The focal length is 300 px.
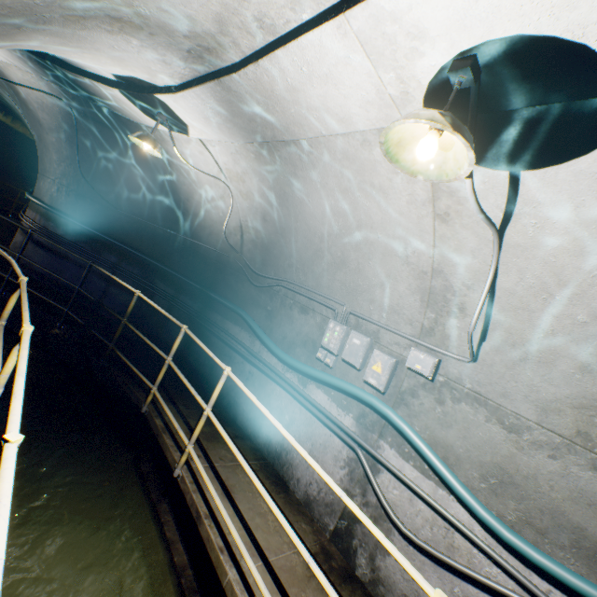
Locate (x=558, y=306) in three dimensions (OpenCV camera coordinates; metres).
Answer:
(1.97, 0.06, 2.26)

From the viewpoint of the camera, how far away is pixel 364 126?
236 centimetres

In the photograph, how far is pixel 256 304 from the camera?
17.6ft

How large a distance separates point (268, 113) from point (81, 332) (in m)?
5.08

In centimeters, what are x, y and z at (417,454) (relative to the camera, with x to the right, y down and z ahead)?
(122, 161, 307)

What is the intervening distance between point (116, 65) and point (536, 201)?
14.1 ft

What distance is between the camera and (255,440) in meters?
4.61

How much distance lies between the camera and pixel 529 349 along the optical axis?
2.49 meters

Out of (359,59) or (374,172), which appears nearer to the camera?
(359,59)

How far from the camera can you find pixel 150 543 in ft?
10.9

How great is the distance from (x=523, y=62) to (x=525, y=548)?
10.4ft

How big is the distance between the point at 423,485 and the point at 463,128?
311 centimetres

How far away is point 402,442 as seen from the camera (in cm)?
320

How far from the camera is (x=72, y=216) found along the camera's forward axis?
6.89 meters

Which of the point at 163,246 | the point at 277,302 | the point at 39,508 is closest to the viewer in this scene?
the point at 39,508

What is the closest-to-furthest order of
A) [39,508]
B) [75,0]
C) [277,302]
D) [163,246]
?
1. [75,0]
2. [39,508]
3. [277,302]
4. [163,246]

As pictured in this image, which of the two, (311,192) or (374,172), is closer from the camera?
(374,172)

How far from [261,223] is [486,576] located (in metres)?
4.86

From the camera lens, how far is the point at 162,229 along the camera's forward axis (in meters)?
6.38

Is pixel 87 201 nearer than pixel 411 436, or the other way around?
pixel 411 436

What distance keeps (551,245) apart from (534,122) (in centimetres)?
87

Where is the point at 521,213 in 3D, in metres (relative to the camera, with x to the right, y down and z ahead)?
(1.62, -0.62, 2.16)

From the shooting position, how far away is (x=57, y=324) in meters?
5.45
